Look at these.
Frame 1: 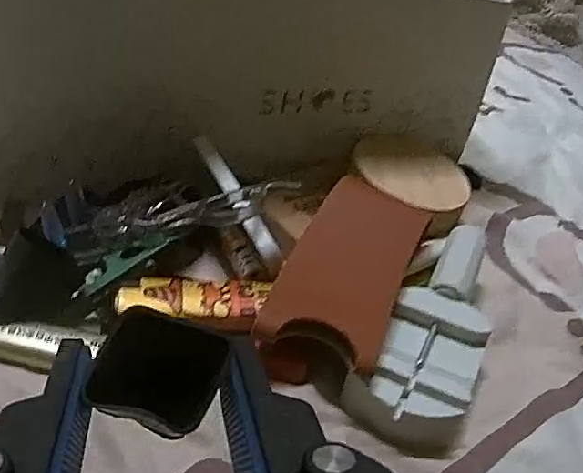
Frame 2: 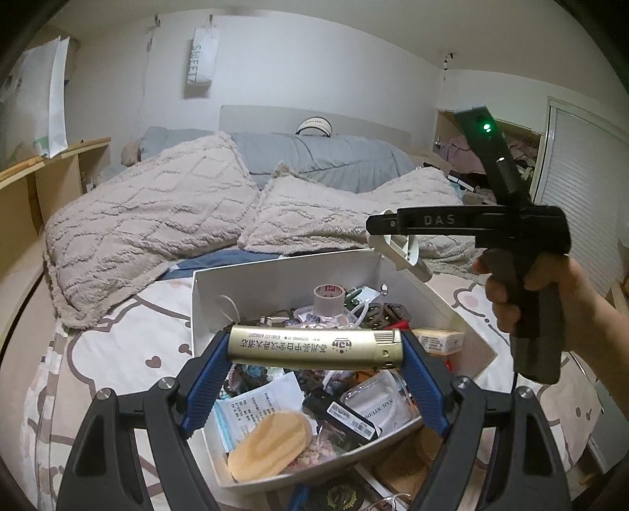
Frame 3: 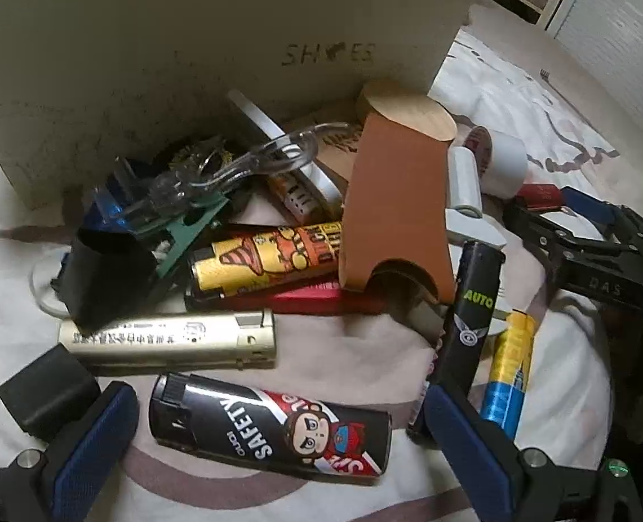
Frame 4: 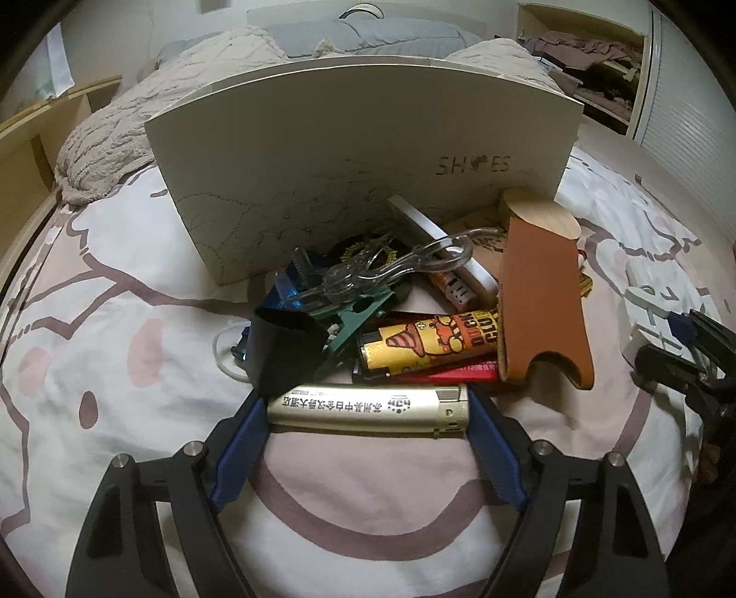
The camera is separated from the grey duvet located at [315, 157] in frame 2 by 84.7 centimeters.
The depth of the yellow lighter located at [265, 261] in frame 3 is 12.3 centimeters.
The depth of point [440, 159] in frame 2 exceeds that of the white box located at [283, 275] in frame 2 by 86.4 centimeters.
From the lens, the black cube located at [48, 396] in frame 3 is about 7.0 centimeters away.
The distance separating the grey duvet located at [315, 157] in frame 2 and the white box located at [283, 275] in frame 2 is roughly 66.0 centimeters.
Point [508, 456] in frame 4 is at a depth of 6.8 centimeters.
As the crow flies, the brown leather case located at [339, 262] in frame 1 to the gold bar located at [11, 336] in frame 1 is 12.5 centimeters.
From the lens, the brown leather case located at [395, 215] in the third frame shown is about 13.6 centimeters away.
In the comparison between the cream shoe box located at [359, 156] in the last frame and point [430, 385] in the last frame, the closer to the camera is point [430, 385] in the last frame.
